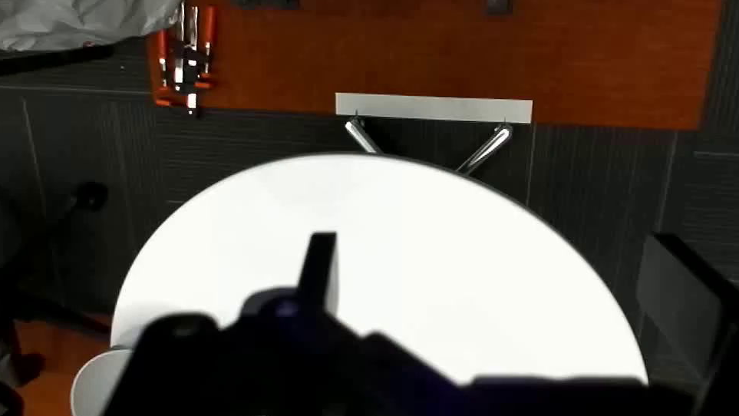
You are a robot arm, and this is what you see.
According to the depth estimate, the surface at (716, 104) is 114cm from the camera.
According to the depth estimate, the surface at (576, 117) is 117cm from the camera.
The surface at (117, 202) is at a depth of 149cm.
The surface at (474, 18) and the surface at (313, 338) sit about 113cm from each other.
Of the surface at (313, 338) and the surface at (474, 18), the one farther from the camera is the surface at (474, 18).
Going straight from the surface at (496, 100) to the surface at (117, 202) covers 100cm.
